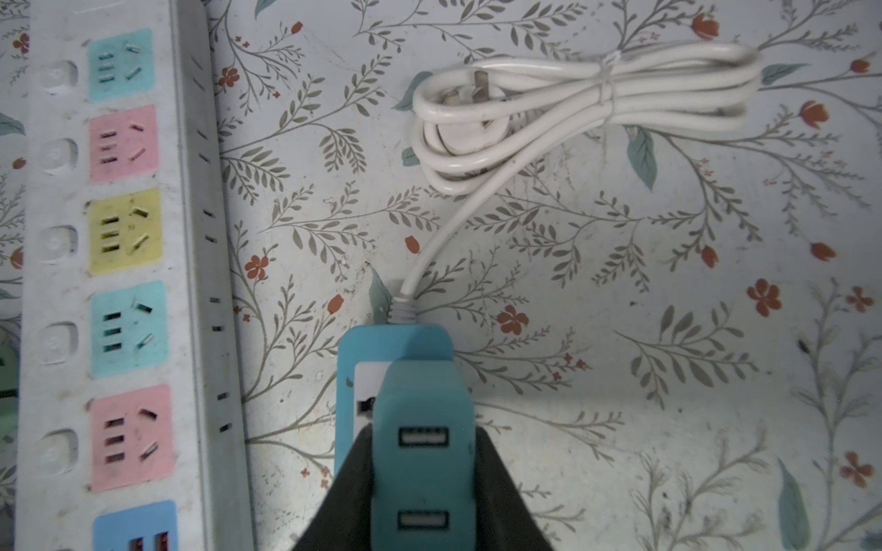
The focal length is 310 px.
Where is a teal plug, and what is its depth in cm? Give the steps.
Location: (424, 412)
Edge pixels: (372, 455), (474, 455)
Apparent span = 474 - 372 = 102 px
Actual span ≈ 2.5 cm
Depth = focal length · actual span / apparent span = 310 · 2.5 / 102 = 7.6 cm
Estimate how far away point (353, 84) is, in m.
0.185
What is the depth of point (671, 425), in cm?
14.8
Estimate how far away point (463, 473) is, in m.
0.076
